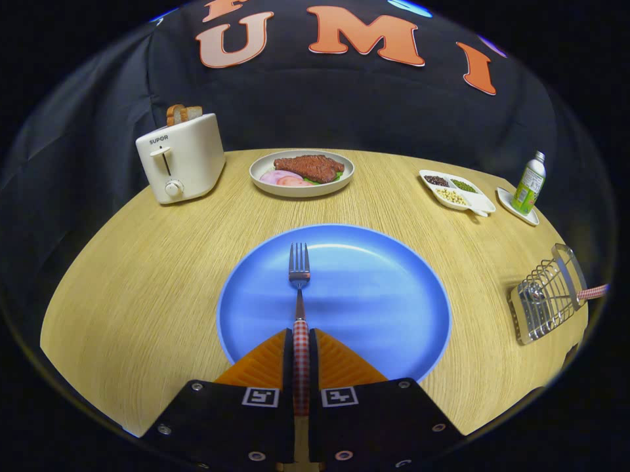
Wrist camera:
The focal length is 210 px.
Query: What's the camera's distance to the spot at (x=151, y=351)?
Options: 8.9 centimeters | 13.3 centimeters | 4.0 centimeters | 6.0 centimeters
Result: 13.3 centimeters
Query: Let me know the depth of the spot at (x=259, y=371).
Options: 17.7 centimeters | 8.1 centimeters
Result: 8.1 centimeters
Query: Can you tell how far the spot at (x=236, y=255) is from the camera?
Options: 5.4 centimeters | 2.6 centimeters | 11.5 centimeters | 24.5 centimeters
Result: 24.5 centimeters
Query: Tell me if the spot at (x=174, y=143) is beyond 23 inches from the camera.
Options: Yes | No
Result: No
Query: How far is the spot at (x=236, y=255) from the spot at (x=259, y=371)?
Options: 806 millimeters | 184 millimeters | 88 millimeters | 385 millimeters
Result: 184 millimeters
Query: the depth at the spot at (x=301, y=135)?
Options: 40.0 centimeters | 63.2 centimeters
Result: 63.2 centimeters
